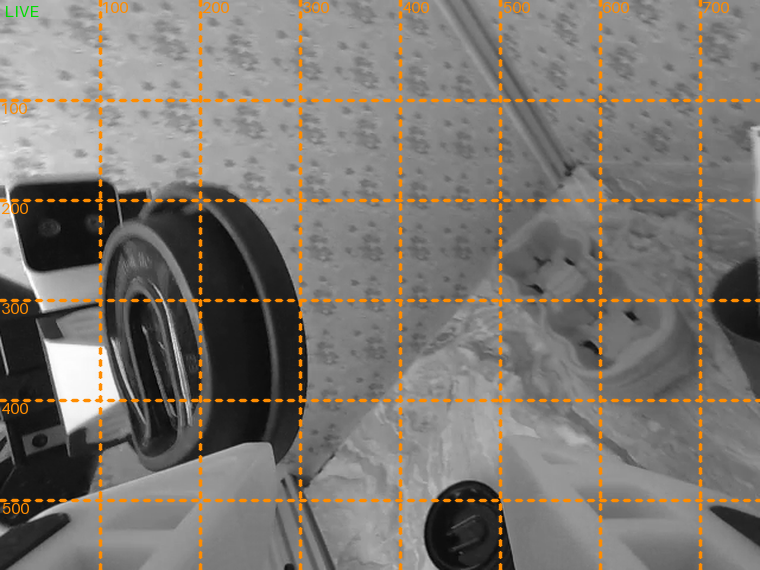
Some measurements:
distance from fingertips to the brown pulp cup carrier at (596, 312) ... 43.0 centimeters
